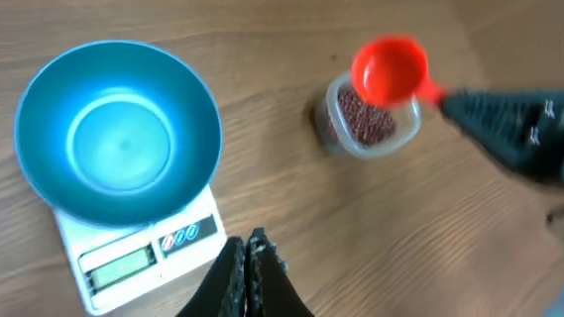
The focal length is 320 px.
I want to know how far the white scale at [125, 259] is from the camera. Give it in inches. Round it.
13 inches

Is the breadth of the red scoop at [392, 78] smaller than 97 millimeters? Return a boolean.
true

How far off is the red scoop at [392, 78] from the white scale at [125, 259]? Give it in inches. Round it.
12 inches

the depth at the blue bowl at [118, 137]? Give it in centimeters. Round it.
33 centimeters

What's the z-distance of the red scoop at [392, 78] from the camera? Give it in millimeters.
298 millimeters

